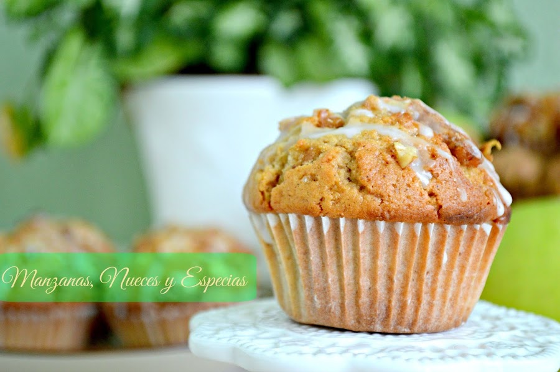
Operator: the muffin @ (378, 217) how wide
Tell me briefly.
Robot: The physical width of the muffin @ (378, 217) comes out to 7.5 cm.
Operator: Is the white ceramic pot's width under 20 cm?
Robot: Yes.
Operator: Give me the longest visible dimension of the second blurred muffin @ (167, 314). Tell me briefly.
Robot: Judging from the image, the second blurred muffin @ (167, 314) is about 6.7 cm long.
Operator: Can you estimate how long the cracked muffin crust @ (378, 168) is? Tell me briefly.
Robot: The overall length of the cracked muffin crust @ (378, 168) works out to 6.8 cm.
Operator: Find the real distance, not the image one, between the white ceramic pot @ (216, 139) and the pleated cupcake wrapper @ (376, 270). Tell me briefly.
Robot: Between the white ceramic pot @ (216, 139) and the pleated cupcake wrapper @ (376, 270), the distance is 23.0 cm.
